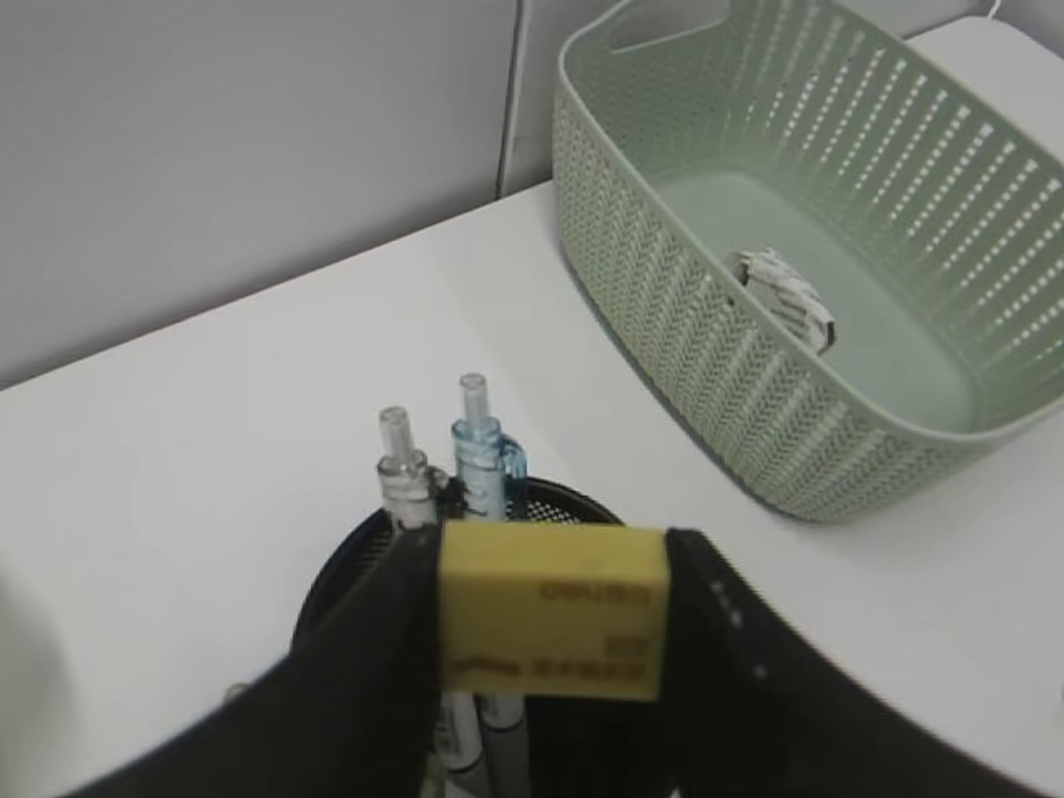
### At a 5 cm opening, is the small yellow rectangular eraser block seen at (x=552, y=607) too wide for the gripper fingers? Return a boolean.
false

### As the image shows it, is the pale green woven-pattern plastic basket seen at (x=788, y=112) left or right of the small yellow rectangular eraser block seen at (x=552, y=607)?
right

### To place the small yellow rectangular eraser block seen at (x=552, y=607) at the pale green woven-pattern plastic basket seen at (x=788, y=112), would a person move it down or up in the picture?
up

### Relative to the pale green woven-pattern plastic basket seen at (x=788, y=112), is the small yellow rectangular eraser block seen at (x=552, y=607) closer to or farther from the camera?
closer

